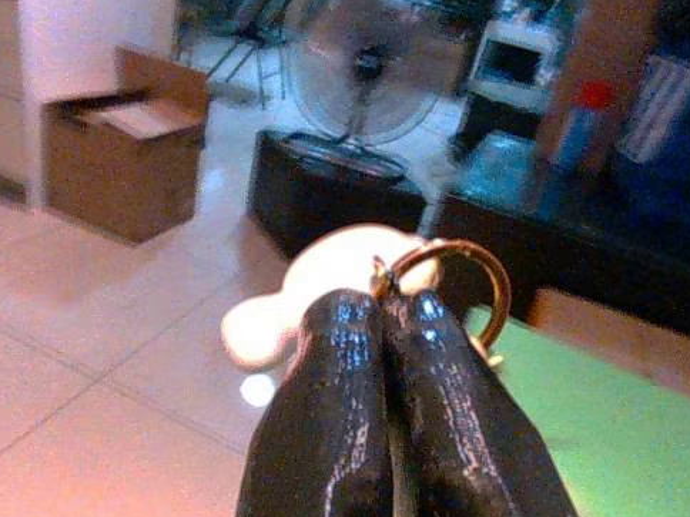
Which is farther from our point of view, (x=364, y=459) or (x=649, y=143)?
(x=649, y=143)

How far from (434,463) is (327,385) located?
15 millimetres

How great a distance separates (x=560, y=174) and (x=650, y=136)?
6.26 inches

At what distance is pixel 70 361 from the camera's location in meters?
1.100

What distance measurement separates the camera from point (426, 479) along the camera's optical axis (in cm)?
6.2

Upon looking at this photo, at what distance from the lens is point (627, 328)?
0.835 m

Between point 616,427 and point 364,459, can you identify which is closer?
point 364,459

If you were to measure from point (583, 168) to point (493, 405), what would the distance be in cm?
115.9

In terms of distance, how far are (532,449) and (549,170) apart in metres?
1.080

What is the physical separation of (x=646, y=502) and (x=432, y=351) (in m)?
0.428

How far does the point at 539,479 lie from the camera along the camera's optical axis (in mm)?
62

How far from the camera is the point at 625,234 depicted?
877 millimetres

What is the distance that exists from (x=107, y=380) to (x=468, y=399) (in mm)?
1125

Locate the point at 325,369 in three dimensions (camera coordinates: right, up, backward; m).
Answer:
(-0.002, -0.014, -0.070)

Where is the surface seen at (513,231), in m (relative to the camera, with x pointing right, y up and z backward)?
(0.257, 0.041, -0.889)

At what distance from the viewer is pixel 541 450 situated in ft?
0.218

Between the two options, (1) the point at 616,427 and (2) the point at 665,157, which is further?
(2) the point at 665,157

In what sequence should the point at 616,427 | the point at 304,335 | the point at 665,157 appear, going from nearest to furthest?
the point at 304,335 < the point at 616,427 < the point at 665,157

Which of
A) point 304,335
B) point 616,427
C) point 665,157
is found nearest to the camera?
point 304,335

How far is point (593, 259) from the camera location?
2.839 feet

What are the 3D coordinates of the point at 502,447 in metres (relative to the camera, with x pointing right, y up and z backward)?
(0.017, -0.020, -0.063)

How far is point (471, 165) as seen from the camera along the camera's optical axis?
3.292 ft

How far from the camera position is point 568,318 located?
824 millimetres
